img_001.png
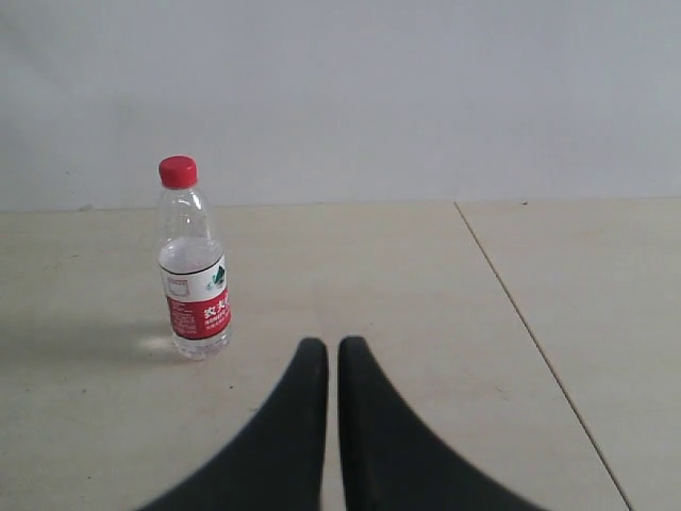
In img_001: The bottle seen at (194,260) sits 20.3 inches from the camera.
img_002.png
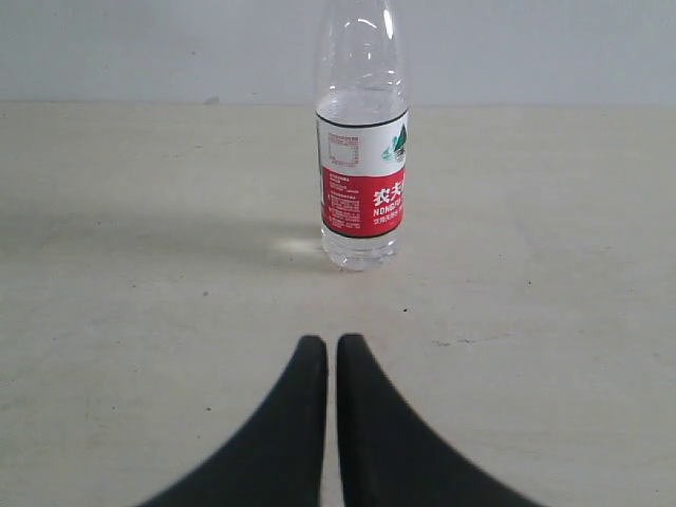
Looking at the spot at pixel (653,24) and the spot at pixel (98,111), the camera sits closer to the spot at pixel (653,24).
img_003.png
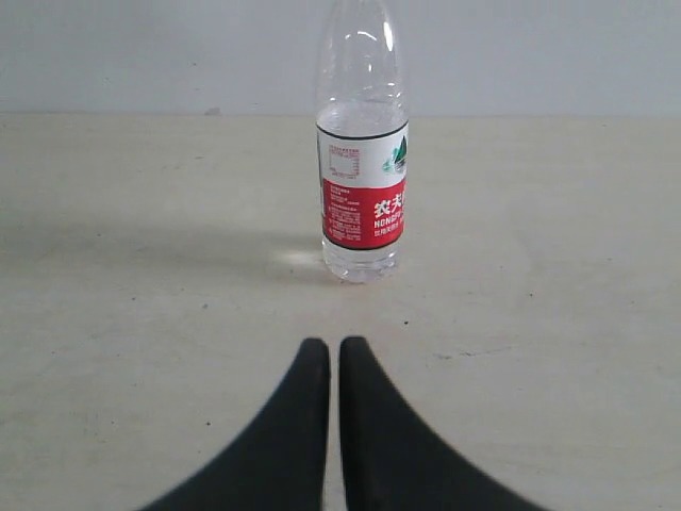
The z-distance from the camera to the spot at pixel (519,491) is 11.0 inches.
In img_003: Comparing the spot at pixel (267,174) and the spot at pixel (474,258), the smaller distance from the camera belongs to the spot at pixel (474,258).
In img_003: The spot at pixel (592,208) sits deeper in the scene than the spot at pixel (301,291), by 3.5 inches.
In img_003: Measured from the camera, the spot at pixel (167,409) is 12.7 inches away.
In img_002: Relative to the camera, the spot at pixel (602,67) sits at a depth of 24.7 inches.
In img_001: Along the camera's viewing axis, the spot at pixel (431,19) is 27.7 inches out.
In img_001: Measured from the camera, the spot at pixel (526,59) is 29.6 inches away.
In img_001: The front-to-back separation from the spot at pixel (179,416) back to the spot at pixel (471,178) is 13.5 inches.
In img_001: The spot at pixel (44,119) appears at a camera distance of 29.0 inches.
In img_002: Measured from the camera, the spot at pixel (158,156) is 22.8 inches away.
